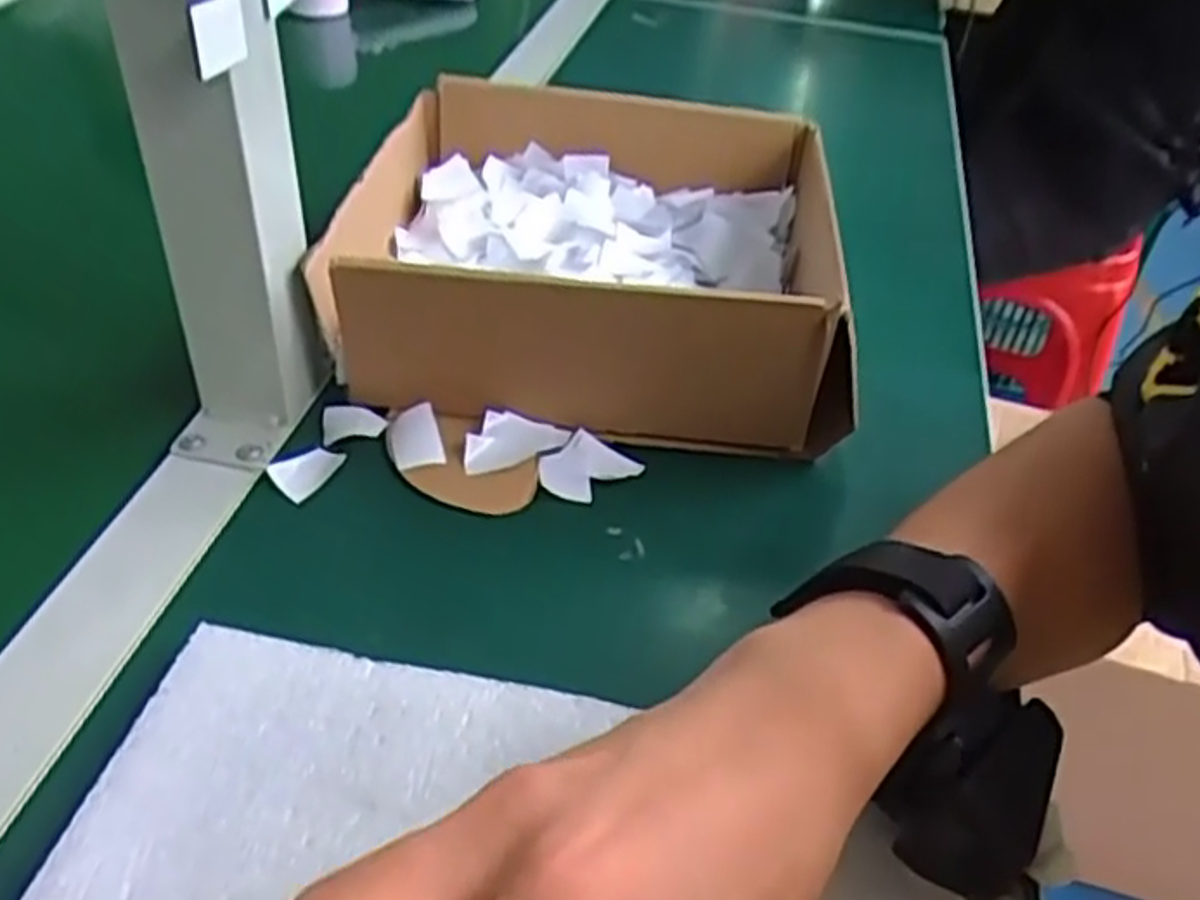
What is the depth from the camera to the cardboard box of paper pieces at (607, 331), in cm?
50.0
